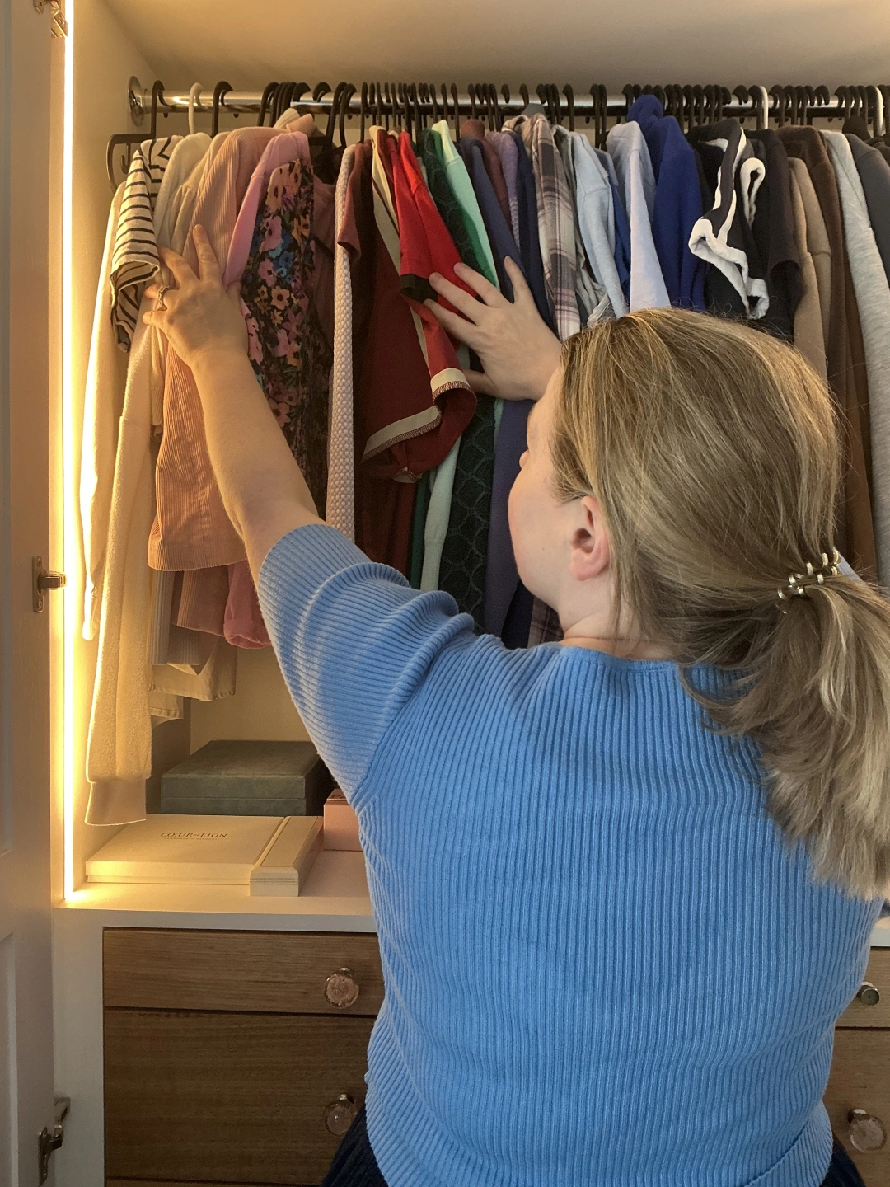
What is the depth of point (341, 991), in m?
1.075
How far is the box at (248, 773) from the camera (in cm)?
153.0
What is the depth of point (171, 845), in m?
1.296
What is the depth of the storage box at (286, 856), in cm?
127.9
